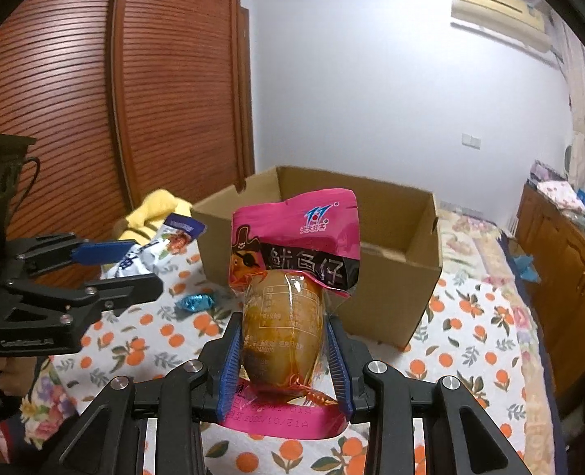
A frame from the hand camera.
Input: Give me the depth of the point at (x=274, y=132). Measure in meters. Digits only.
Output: 2.22
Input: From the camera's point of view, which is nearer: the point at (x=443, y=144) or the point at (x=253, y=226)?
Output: point at (x=253, y=226)
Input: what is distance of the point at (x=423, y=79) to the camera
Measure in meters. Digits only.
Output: 1.47
